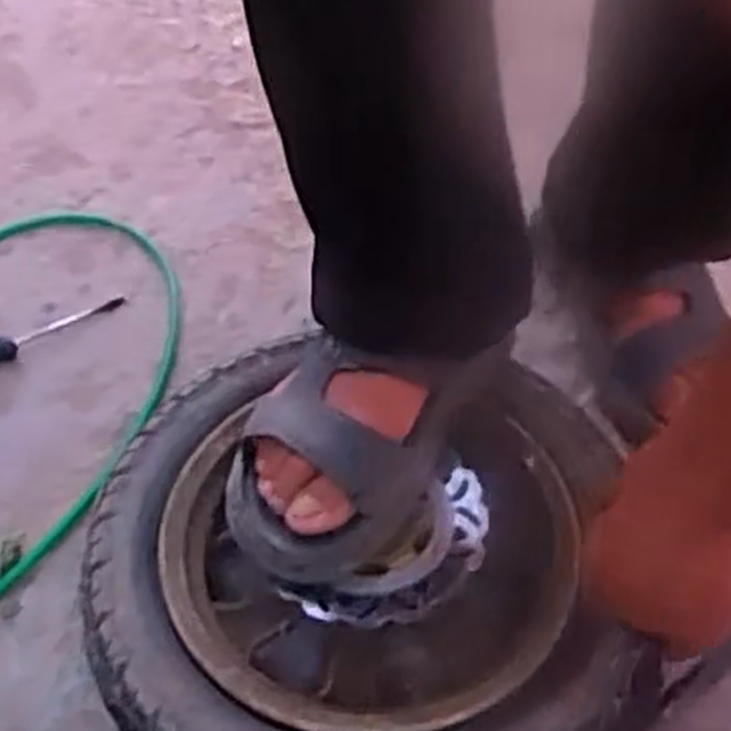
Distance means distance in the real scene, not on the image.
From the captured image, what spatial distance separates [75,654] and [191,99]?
60.3 cm

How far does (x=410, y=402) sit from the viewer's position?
2.119 ft

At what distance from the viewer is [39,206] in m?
0.97

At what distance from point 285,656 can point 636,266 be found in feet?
1.36

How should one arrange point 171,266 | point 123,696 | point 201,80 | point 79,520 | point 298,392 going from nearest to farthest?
point 123,696 < point 298,392 < point 79,520 < point 171,266 < point 201,80

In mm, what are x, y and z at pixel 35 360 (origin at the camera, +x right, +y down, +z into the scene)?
(-276, -4, 844)

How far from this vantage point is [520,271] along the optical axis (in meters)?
0.71

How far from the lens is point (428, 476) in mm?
663

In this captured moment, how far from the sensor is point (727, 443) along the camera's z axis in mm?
379

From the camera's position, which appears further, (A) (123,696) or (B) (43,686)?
(B) (43,686)

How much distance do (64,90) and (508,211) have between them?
0.59 meters

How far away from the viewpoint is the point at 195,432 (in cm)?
71.7

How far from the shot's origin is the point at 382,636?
0.69m

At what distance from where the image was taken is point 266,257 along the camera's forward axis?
0.91 m

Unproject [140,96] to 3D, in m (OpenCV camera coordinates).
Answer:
(-0.233, -0.278, 1.061)

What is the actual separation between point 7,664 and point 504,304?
423mm

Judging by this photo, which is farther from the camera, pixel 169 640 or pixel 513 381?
pixel 513 381

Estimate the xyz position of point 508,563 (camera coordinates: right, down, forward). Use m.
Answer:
(0.099, 0.138, 0.701)

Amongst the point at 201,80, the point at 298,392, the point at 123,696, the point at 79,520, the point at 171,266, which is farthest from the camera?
the point at 201,80

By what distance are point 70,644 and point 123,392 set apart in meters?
0.21

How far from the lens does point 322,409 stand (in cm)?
63.9

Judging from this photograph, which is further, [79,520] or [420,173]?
[79,520]

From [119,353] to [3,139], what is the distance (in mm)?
335
